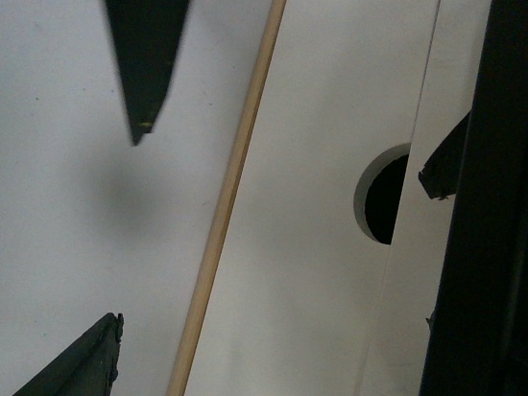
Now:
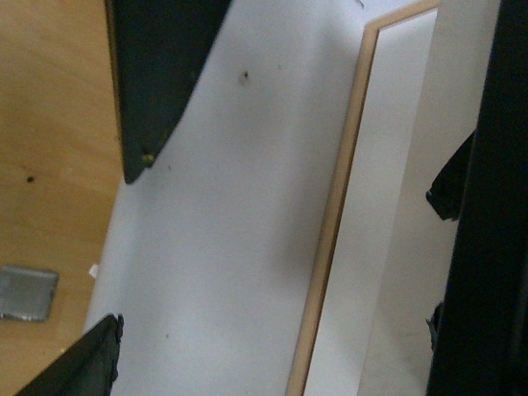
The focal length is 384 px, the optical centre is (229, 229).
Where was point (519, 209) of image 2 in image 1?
on the gripper
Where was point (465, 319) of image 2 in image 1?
on the gripper
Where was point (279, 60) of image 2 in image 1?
out of view
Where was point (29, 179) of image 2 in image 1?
out of view
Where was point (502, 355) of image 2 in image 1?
on the gripper
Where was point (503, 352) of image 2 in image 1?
on the gripper
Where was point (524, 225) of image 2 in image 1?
on the gripper
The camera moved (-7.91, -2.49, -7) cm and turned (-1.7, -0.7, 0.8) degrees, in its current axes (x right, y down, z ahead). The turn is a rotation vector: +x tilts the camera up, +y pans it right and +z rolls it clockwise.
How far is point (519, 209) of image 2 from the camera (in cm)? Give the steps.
Match in image 1: it moves with the camera, so can't triangulate
Depth by eye ≈ 6.6 cm
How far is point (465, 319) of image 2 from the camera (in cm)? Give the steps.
Match in image 1: it moves with the camera, so can't triangulate
Depth by eye ≈ 7.5 cm
